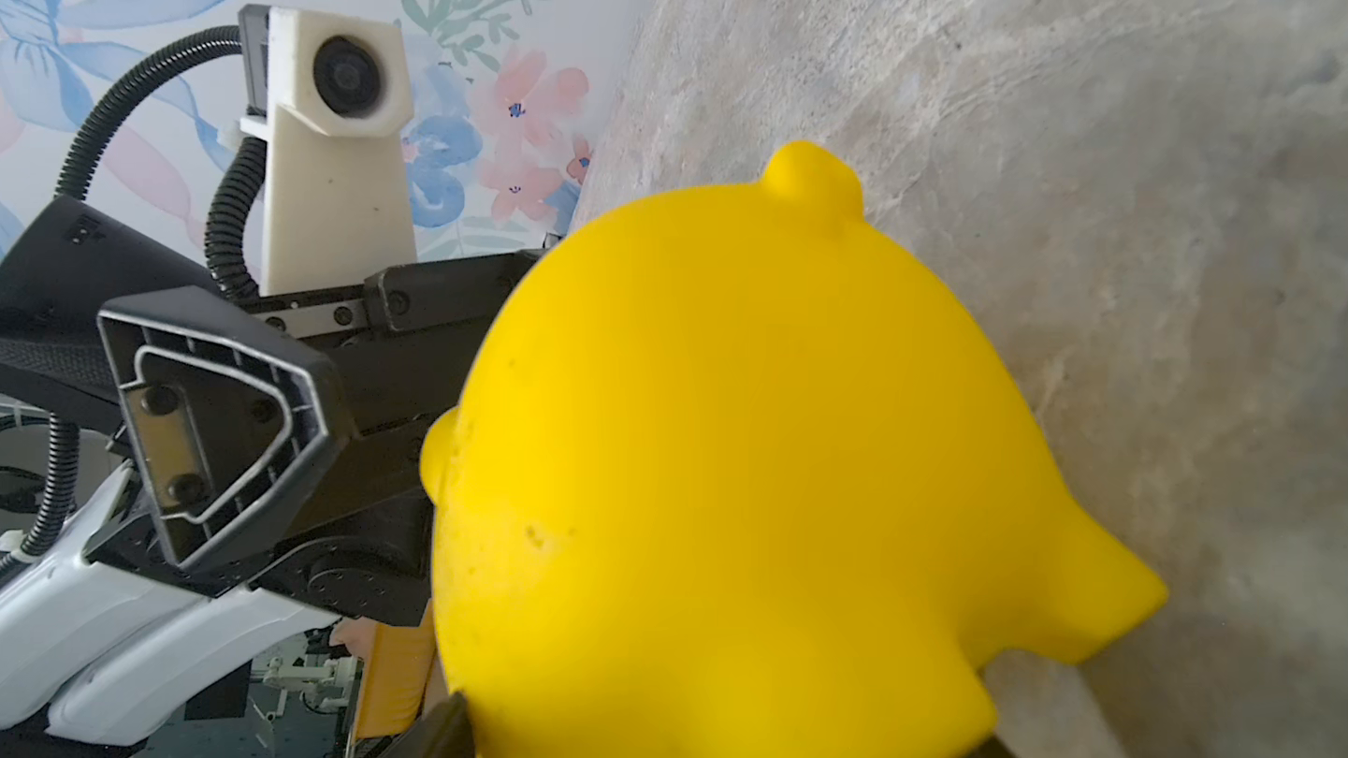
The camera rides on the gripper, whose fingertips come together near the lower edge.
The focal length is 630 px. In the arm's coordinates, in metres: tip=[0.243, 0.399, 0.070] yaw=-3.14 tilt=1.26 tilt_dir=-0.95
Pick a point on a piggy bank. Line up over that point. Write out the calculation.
Piggy bank: pixel (702, 335)
Spot straight below the gripper: (713, 738)
Offset right in the picture ≈ 0.028 m
Offset up in the picture ≈ 0.046 m
Picture right, in the arm's axes = (cos(yaw), sin(yaw)) = (cos(-3.14), sin(-3.14)) = (-1.000, -0.002)
Picture up, in the arm's axes = (-sin(yaw), cos(yaw)) = (0.002, -1.000)
Move = offset right · picture right + offset up · picture up = 0.028 · (-1.000, -0.002) + 0.046 · (0.002, -1.000) = (-0.028, -0.046) m
New position = tip + move = (0.243, 0.399) + (-0.028, -0.046) = (0.215, 0.353) m
Distance to move = √((-0.028)² + (-0.046)²) = 0.054 m
Lined up to begin with (within 0.02 m)? 0.054 ≥ 0.02, so no
